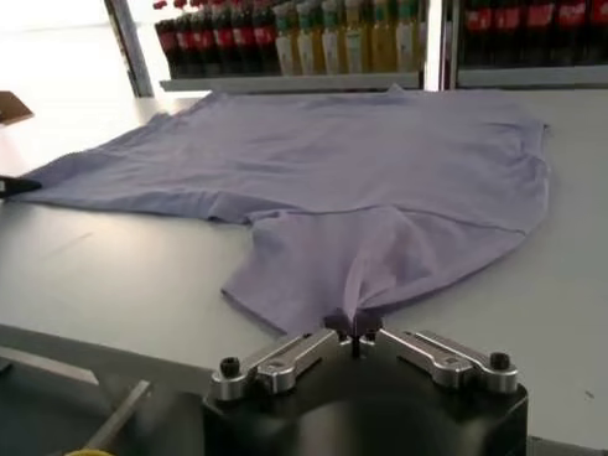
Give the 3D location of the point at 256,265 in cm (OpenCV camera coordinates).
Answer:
(-3.2, 2.6, 28.5)

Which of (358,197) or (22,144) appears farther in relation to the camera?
(22,144)

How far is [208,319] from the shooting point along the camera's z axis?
0.260 metres

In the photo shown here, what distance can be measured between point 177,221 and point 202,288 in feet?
0.355

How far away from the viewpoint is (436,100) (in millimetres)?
578

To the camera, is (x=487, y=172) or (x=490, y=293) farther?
(x=487, y=172)

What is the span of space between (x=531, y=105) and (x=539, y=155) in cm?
19.0

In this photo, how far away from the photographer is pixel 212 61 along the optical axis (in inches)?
52.58

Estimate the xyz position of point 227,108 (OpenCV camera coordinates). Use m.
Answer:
(-0.127, -0.200, 0.695)

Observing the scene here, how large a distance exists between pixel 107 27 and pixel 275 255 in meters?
2.312

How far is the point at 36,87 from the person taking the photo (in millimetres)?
2518

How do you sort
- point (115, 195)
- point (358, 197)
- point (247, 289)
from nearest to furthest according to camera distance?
point (247, 289), point (358, 197), point (115, 195)

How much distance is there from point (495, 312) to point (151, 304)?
219 mm

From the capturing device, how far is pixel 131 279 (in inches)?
12.10

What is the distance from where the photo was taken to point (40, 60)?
240.1 centimetres

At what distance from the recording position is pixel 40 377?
1114 millimetres

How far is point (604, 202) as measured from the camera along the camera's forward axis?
30.7 cm

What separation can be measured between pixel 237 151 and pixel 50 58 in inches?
96.06

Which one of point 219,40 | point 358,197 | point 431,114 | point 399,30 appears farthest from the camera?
point 219,40

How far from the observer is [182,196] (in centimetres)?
39.1

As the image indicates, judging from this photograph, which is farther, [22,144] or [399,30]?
[399,30]

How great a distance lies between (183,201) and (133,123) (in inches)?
14.84

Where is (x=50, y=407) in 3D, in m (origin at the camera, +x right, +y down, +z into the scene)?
(-0.609, 0.431, 1.028)
